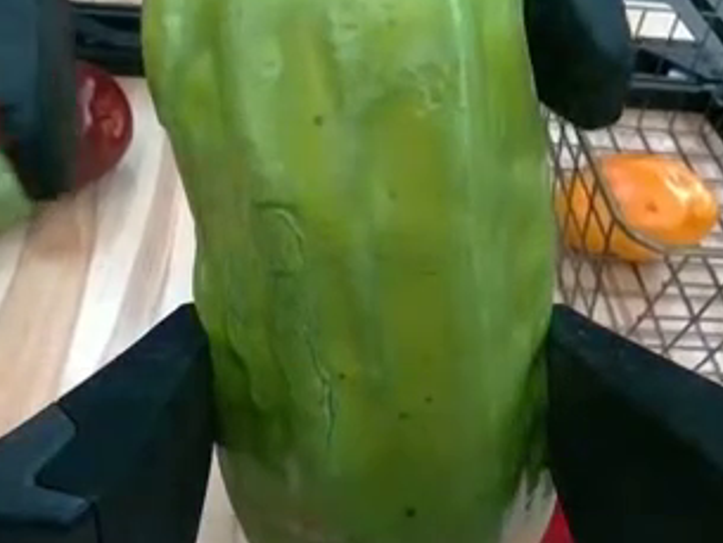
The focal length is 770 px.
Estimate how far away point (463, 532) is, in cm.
9.1
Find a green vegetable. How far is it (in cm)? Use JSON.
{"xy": [340, 74], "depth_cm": 7.5}
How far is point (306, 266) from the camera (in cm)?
8.1
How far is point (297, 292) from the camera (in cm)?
8.2
